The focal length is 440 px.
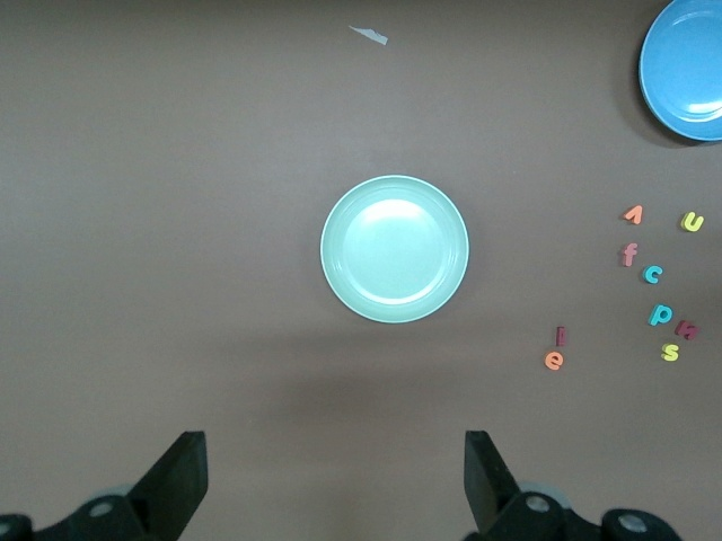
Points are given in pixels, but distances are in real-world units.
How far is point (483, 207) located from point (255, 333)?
1.193 feet

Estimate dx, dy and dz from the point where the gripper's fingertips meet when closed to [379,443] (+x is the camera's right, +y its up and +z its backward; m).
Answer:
(0.032, -0.183, -0.473)

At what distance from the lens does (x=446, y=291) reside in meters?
0.593

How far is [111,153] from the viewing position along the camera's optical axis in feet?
1.935

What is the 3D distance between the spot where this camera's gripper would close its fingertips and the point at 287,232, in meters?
0.466

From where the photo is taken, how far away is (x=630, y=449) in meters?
0.644

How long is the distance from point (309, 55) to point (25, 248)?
0.474 meters

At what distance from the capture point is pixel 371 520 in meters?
0.649

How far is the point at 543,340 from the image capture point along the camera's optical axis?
24.59 inches

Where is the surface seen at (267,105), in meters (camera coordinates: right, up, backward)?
(-0.130, 0.229, -0.586)

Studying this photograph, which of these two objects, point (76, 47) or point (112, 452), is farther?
point (112, 452)

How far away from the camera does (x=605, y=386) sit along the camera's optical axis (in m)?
0.633

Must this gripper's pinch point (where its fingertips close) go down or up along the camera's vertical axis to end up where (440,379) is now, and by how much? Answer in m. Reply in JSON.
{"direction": "down", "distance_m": 0.087}

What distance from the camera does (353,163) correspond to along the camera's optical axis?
596 mm

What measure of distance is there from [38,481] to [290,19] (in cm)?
74.8

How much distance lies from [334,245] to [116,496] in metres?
0.493

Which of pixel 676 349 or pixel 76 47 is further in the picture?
pixel 676 349

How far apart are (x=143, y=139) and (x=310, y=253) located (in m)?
0.273

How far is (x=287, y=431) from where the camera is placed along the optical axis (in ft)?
2.077

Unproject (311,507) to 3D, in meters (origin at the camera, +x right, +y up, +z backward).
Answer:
(-0.078, -0.346, -0.646)

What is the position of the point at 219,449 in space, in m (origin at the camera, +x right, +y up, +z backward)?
(-0.212, -0.254, -0.635)

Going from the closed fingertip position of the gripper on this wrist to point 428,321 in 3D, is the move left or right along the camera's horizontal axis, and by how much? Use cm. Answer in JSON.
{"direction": "right", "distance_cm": 10.0}

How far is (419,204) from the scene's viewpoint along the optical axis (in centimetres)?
59.6

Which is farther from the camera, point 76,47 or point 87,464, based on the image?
point 87,464

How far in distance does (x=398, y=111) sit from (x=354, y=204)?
0.140 m
